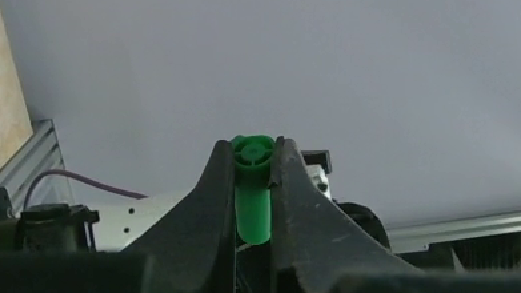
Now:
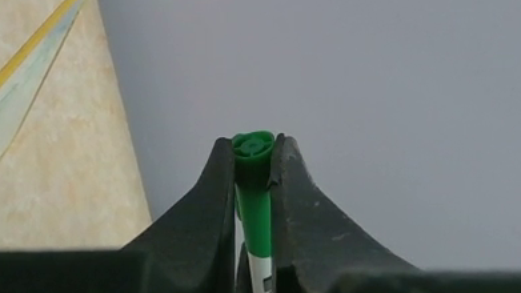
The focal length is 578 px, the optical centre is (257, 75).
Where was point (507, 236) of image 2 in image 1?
[358, 111]
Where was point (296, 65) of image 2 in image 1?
out of view
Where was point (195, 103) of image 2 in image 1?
out of view
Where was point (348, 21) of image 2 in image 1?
out of view
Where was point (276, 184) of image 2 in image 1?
on the gripper
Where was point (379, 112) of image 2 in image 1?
out of view
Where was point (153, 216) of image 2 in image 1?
[22, 79]
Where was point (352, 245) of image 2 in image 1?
on the gripper
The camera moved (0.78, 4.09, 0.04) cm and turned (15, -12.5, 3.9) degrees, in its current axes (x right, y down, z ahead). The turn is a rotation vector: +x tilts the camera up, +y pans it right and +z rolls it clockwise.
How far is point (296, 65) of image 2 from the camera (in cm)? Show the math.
In image 1: out of view, so can't triangulate
Depth by eye ≈ 89.1 cm
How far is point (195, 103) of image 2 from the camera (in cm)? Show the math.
In image 1: out of view, so can't triangulate
Depth by eye ≈ 92.4 cm
